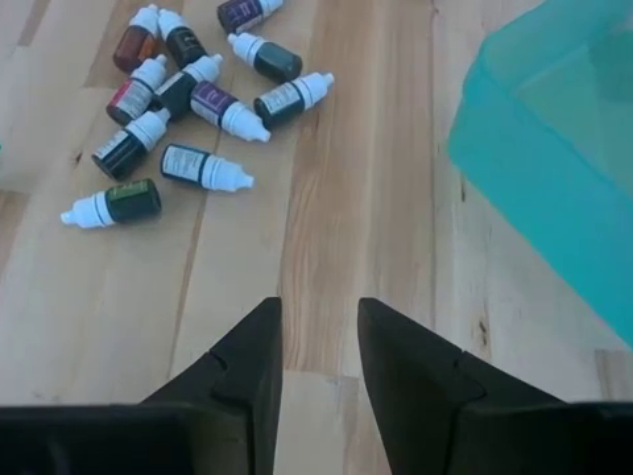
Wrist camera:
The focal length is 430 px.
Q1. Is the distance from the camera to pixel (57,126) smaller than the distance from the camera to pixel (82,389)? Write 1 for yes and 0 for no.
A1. 0

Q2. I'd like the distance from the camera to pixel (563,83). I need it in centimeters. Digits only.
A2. 27.3

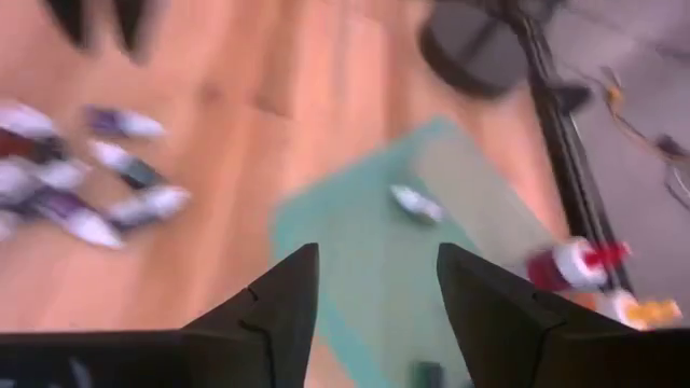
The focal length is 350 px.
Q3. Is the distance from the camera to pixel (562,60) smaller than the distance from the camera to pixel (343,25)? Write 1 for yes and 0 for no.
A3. 0

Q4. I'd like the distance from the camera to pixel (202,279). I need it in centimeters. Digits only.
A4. 23.8

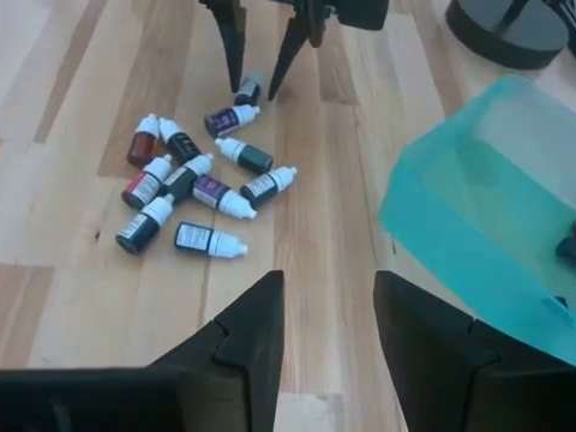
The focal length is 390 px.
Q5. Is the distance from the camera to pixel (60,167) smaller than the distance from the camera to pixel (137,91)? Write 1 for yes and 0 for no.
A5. 1

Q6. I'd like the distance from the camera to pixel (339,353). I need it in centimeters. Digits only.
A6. 25.1

